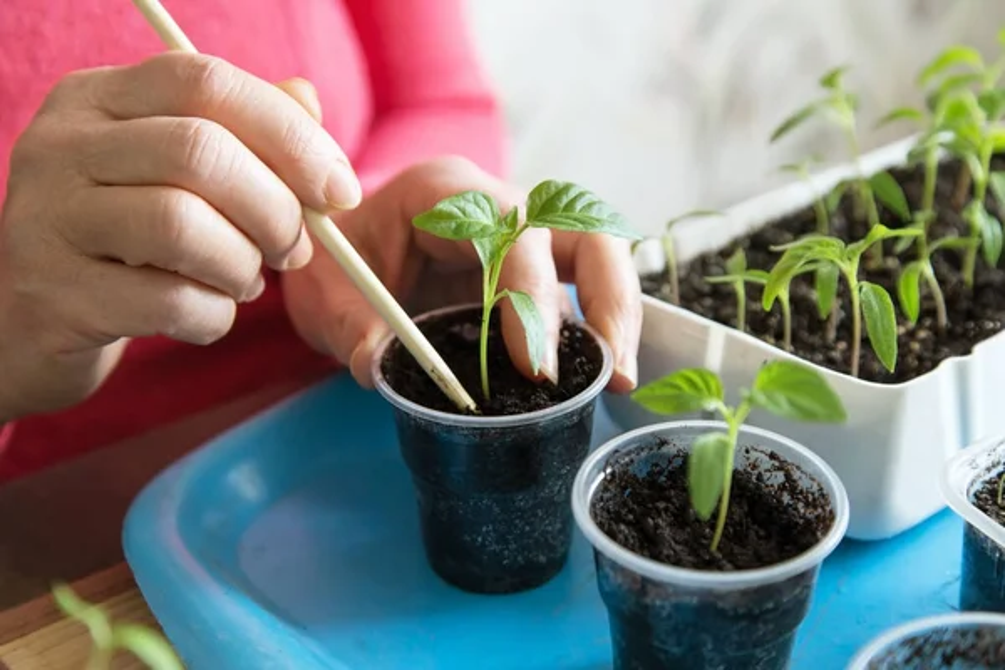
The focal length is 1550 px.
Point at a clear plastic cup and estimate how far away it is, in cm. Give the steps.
Location: (496, 483)
Edge pixels: (476, 305), (503, 590)
Apparent size = sqrt((503 - 476)^2 + (590 - 305)^2) = 286 px
Actual size ≈ 8.4 cm
Distance = focal length * actual size / apparent size = 1550 * 8.4 / 286 = 45.5 cm
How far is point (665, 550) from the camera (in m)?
0.41
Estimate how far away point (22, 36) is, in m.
0.54
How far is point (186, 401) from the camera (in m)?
0.61
